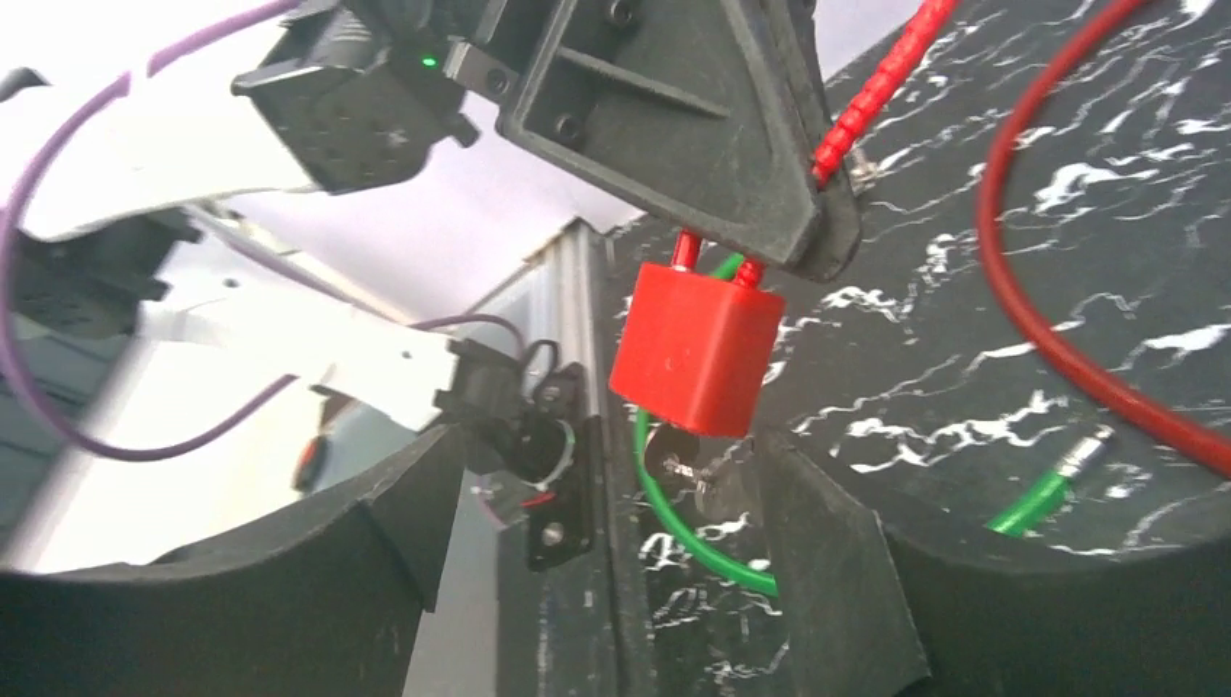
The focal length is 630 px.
I need the width of the red block. Answer in cm.
Answer:
3.2 centimeters.
Estimate the camera's range to the red block. Answer in cm.
Answer:
12.5 centimeters.
